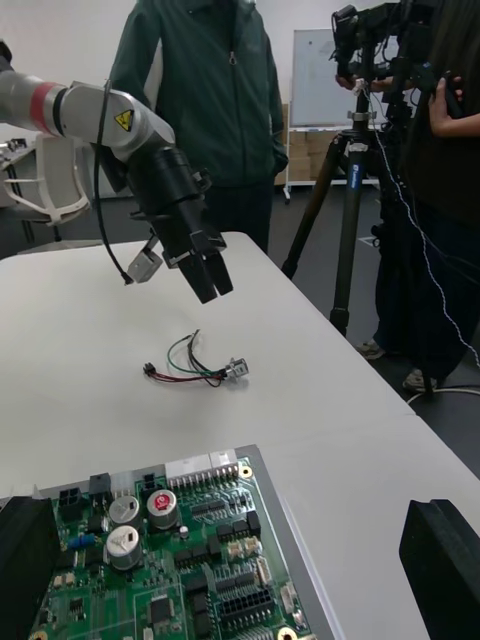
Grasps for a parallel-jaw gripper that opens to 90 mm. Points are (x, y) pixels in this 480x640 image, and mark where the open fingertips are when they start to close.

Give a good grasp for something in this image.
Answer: [[217, 364], [260, 381]]

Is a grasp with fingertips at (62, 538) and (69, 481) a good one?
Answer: Yes

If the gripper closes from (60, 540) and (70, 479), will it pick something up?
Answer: Yes

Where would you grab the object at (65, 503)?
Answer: [[67, 538], [72, 480]]

